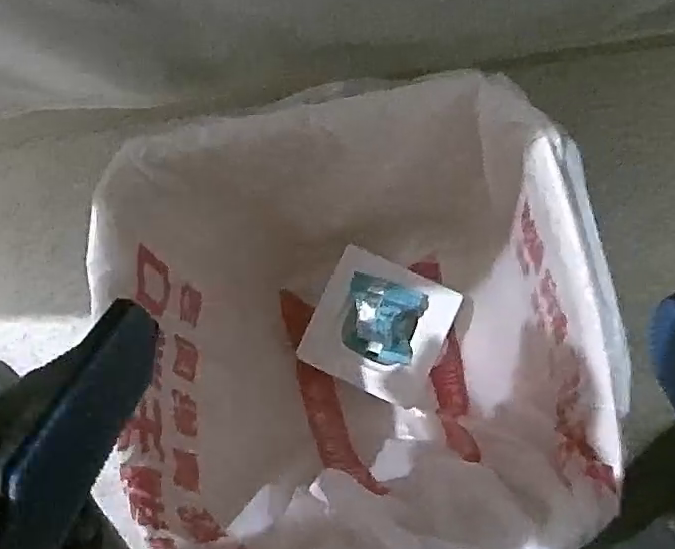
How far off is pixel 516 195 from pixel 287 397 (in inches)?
8.75

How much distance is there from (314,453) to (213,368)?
107 mm

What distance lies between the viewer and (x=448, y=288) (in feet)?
1.438

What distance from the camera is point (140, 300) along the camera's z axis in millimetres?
309

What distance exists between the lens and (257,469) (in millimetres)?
369

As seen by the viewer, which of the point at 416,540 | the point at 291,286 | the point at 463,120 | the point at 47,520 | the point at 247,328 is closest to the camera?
the point at 47,520

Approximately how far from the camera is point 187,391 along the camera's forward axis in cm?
33.7

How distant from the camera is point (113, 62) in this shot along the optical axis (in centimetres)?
26.7

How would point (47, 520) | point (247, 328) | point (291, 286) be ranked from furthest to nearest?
point (291, 286)
point (247, 328)
point (47, 520)

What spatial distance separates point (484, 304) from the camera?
1.368ft

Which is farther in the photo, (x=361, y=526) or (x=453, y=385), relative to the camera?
(x=453, y=385)

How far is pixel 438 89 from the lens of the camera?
10.22 inches

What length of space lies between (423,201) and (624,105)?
22.2cm

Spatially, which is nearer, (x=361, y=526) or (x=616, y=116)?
(x=361, y=526)

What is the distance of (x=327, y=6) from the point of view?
235 mm

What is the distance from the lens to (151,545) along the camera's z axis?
267 mm

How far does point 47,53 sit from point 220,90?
0.097 m

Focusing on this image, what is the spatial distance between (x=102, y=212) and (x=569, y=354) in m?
0.233

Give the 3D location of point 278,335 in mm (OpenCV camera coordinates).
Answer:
(-44, 46, 460)

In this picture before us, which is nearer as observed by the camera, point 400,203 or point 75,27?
point 75,27

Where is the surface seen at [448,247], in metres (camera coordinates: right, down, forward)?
(0.079, -0.018, 0.437)

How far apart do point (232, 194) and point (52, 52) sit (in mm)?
129

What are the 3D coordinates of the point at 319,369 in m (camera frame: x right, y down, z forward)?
(-0.014, 0.072, 0.463)
